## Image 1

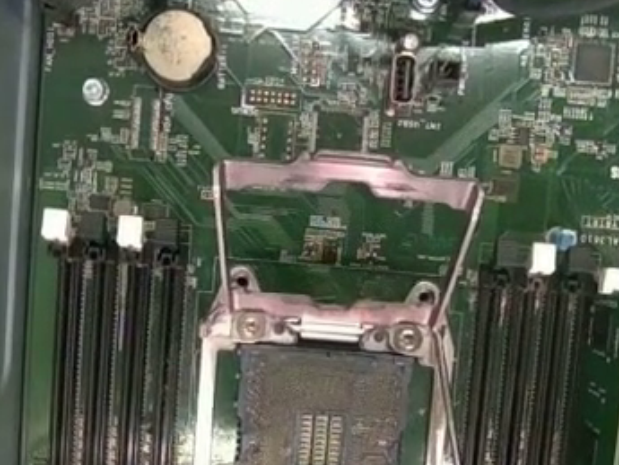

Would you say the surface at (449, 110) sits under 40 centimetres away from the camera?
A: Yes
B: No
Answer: A
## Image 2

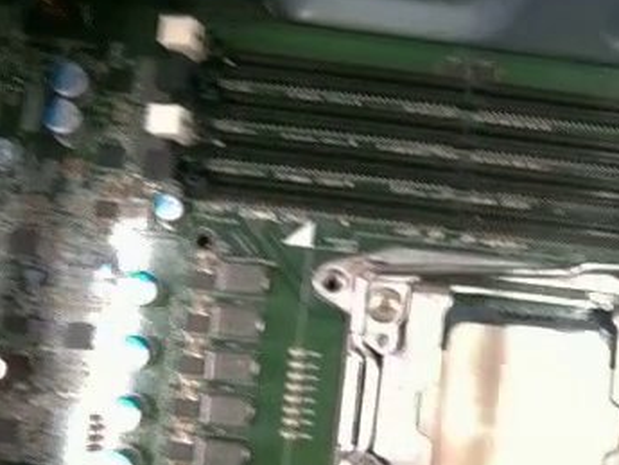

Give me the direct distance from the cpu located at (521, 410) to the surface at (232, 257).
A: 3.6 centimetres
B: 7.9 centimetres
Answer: B
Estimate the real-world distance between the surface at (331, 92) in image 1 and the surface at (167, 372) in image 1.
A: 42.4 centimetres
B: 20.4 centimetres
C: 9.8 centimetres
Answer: C
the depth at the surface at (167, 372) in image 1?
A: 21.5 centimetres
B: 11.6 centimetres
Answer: A
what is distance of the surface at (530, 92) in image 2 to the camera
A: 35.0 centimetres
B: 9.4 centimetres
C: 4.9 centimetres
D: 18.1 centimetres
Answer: D
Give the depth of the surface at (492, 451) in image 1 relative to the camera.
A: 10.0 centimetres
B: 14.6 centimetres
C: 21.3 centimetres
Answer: C
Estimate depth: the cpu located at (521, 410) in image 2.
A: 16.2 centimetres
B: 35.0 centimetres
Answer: A
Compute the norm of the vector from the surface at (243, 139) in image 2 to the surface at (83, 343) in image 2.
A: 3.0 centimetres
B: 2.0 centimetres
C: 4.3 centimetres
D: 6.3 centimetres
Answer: D
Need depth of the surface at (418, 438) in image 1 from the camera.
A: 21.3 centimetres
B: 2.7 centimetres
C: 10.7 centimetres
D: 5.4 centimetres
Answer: A
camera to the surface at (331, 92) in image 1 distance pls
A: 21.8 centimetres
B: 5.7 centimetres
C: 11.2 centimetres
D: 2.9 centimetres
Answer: A
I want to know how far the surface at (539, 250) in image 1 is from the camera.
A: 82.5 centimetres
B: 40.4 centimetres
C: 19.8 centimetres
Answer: C
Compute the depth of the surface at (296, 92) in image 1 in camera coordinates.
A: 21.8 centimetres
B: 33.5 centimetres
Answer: A
